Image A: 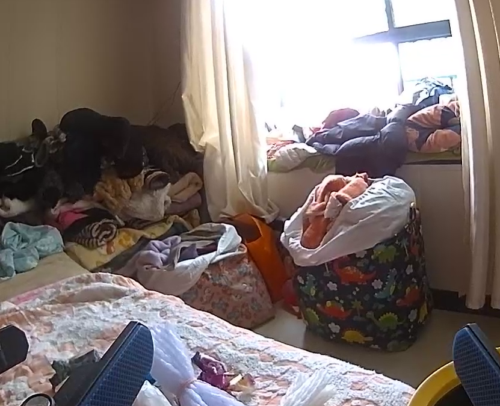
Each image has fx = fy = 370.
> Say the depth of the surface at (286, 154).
6.2 ft
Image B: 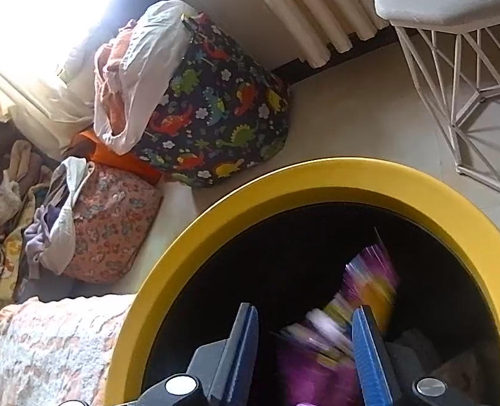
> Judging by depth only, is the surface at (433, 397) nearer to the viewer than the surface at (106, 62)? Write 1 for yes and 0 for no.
1
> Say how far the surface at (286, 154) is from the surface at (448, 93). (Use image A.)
2.8 ft
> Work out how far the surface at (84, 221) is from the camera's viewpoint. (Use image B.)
4.4 ft
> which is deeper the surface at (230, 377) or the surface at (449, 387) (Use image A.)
the surface at (230, 377)
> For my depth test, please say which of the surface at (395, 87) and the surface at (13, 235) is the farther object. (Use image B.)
the surface at (13, 235)
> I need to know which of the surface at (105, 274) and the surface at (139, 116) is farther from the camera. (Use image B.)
the surface at (105, 274)
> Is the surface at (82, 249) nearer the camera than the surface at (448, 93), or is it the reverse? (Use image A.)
the surface at (448, 93)
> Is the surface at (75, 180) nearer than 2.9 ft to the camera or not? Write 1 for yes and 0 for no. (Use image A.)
0
